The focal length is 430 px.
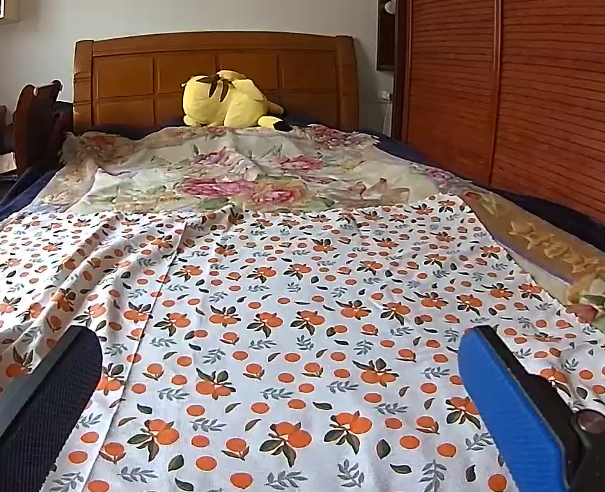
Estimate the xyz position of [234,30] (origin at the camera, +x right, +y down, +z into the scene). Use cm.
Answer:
(-33.9, -110.2, 198.8)

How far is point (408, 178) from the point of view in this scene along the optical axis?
4.118 ft

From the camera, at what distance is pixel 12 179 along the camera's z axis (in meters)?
1.387

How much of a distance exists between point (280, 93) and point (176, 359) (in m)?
1.848

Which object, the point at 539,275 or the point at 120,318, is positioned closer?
the point at 120,318

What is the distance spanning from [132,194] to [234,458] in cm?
96.3

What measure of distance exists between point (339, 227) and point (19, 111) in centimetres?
110.6

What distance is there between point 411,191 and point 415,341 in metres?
0.687

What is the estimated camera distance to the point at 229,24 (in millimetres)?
1968

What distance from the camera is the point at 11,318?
1.835 feet

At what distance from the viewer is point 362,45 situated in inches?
86.33

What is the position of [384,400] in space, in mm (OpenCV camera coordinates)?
(96, 180, 472)

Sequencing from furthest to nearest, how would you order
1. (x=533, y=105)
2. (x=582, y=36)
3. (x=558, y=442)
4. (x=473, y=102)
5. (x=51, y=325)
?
(x=473, y=102) > (x=533, y=105) > (x=582, y=36) > (x=51, y=325) > (x=558, y=442)

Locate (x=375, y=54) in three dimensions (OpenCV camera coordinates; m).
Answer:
(0.423, -1.067, 2.228)

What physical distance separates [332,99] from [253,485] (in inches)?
83.32

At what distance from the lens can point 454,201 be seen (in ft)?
3.481

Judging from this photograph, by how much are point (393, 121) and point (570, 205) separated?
1153 millimetres

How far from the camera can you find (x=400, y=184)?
1232mm

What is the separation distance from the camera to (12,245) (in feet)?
2.615

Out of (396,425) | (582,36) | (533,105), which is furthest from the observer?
(533,105)

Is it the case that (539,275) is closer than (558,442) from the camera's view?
No

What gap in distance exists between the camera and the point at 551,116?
1.049 m

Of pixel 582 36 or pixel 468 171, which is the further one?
pixel 468 171
